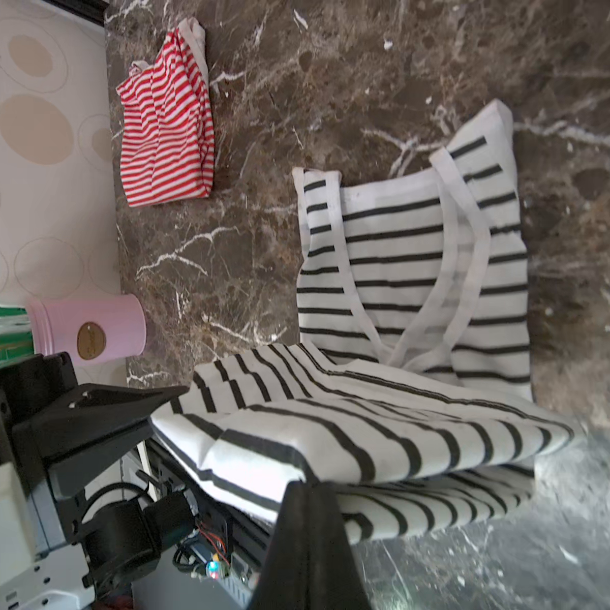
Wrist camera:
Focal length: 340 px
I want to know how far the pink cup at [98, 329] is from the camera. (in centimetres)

Roughly 54.2 centimetres.

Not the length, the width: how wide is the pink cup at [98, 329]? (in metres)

Roughly 0.099 metres.

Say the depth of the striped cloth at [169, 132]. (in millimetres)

Roughly 434 millimetres.

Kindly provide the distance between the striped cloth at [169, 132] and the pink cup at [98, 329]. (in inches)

Roughly 12.1 inches.

